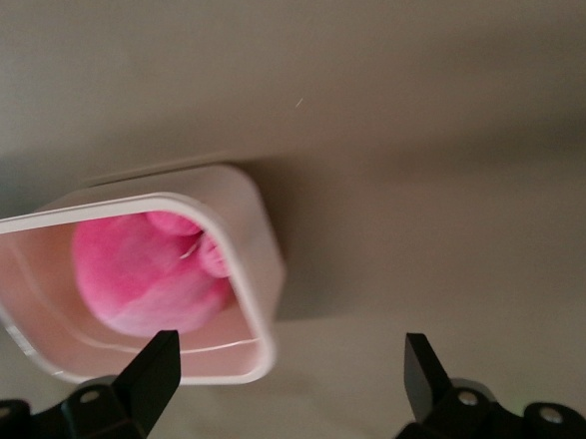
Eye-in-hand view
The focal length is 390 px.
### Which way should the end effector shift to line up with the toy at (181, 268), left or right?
Left.

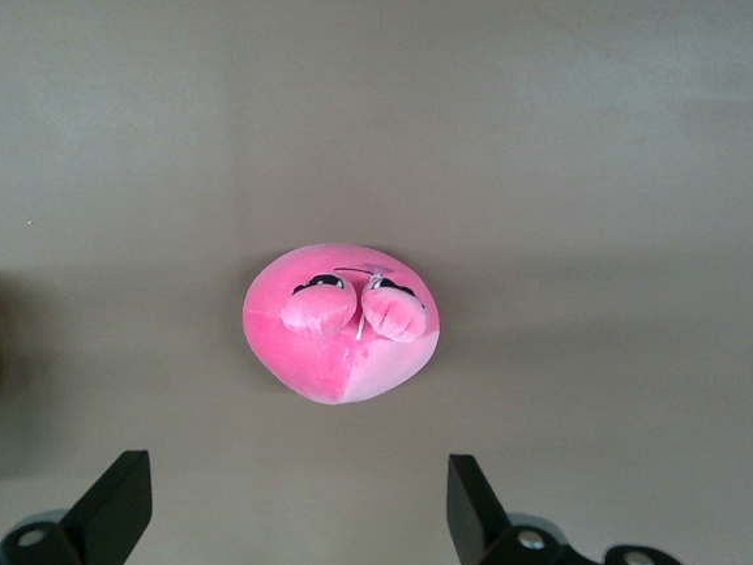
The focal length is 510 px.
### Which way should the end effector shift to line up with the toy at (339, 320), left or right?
Right.

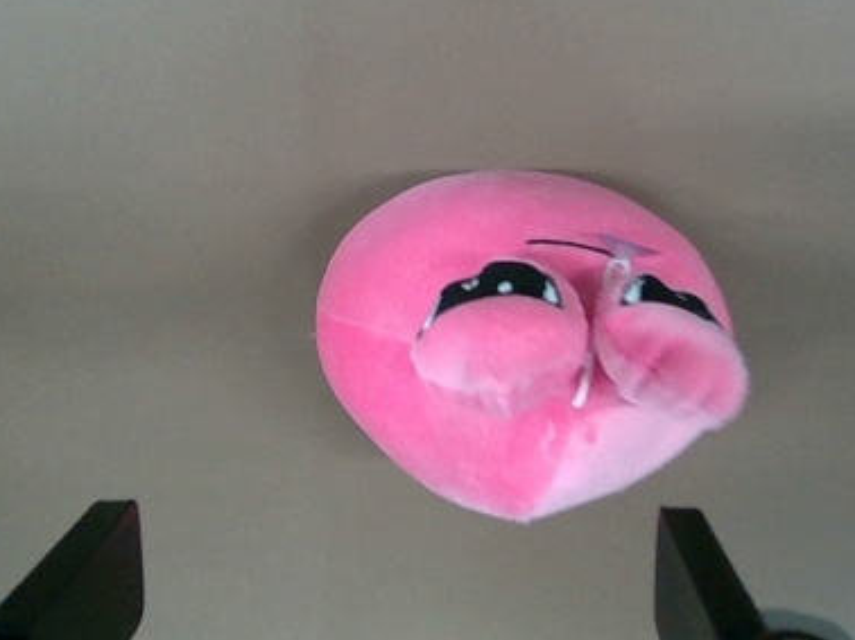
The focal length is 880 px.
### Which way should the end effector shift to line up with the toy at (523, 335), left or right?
Right.

